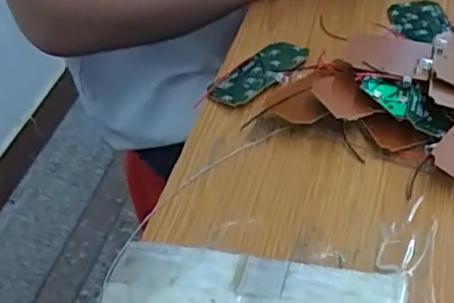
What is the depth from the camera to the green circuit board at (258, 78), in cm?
37.6
